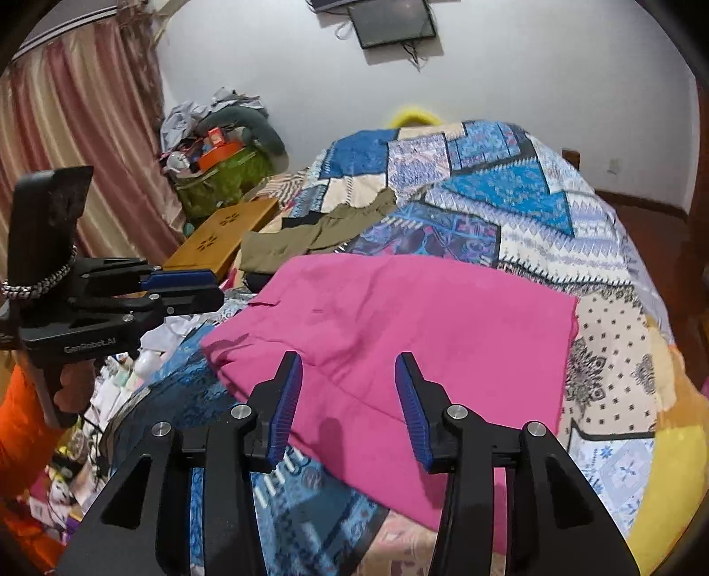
est. distance the green bag at (x=221, y=177) to the point at (x=357, y=330): 1555 millimeters
sensor-to-point at (x=534, y=236) distance: 326 millimeters
the green bag at (x=221, y=177) range from camera: 1383 millimeters
distance the point at (x=496, y=368) to the point at (x=534, y=236): 262 millimeters
the point at (x=311, y=137) range from camera: 1524 millimeters
camera distance the point at (x=357, y=330) minus the point at (x=496, y=368): 45 millimeters
the point at (x=446, y=174) to the point at (x=437, y=146) dist: 110 millimeters
Euclidean the point at (x=177, y=127)–the point at (x=311, y=137): 1035 millimeters
